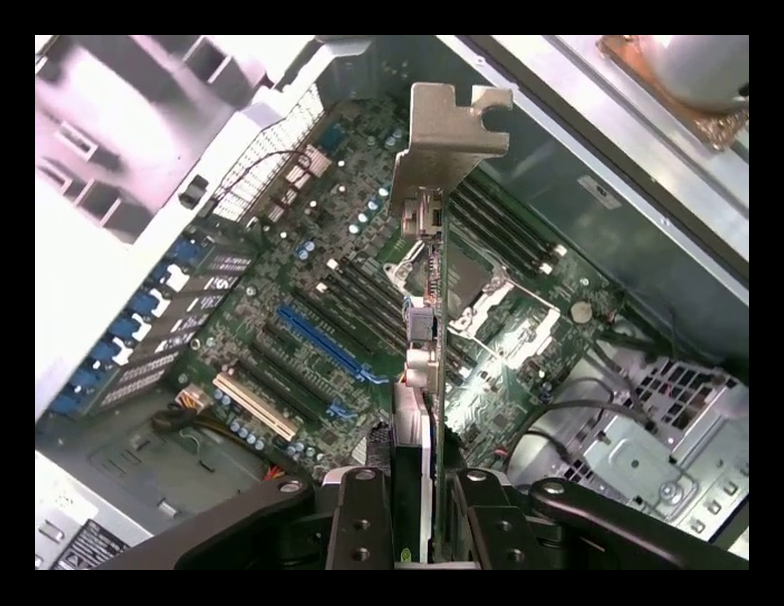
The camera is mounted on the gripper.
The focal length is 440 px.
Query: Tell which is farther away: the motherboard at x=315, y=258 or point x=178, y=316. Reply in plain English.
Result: Between the motherboard at x=315, y=258 and point x=178, y=316, the one lying at greater depth is the motherboard at x=315, y=258.
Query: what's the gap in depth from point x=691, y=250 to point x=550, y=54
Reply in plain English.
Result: The distance from the camera to point x=550, y=54 exceeds that to point x=691, y=250 by 15.8 centimetres.
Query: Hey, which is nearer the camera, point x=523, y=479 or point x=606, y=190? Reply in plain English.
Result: Comparing how far point x=523, y=479 and point x=606, y=190 are from the camera, the nearer is point x=606, y=190.
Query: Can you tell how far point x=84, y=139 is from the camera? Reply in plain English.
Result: Point x=84, y=139 lies at roughly 36.7 centimetres from the camera.
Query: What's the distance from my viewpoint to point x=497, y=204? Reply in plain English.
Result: The estimated depth of point x=497, y=204 from the camera is 38.7 centimetres.
